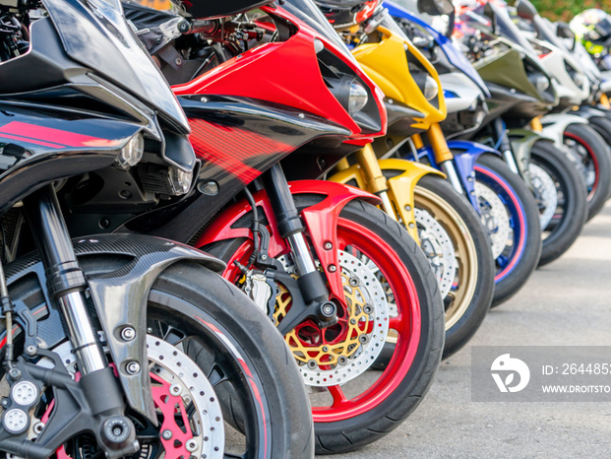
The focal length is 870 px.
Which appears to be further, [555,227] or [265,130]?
[555,227]

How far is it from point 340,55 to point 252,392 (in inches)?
50.1

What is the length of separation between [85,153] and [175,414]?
23.7 inches

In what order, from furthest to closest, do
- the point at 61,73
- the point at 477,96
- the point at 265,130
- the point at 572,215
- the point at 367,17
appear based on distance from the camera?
the point at 572,215, the point at 477,96, the point at 367,17, the point at 265,130, the point at 61,73

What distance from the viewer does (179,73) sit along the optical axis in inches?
112

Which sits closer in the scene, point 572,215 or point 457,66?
point 457,66

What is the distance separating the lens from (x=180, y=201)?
94.0 inches

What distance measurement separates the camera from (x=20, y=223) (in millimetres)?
2245

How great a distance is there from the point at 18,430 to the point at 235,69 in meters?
1.28

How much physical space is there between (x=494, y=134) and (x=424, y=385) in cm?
283

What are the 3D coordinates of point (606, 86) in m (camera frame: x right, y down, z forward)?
(3.10, -1.47, 8.96)

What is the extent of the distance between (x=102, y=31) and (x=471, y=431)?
198cm

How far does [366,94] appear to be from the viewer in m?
2.79

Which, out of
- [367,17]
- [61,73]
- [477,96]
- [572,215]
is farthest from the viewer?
[572,215]

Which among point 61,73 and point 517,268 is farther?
point 517,268

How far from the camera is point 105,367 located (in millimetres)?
1772

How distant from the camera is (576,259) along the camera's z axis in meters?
6.61

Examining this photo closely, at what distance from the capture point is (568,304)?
5.12 meters

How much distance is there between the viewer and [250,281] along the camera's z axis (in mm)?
2696

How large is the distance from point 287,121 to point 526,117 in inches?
129

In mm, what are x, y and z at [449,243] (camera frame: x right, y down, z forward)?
(611, 61, 3708)

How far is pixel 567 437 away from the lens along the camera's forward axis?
3028 mm

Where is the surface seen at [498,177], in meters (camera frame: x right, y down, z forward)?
(1.01, -0.27, 4.57)
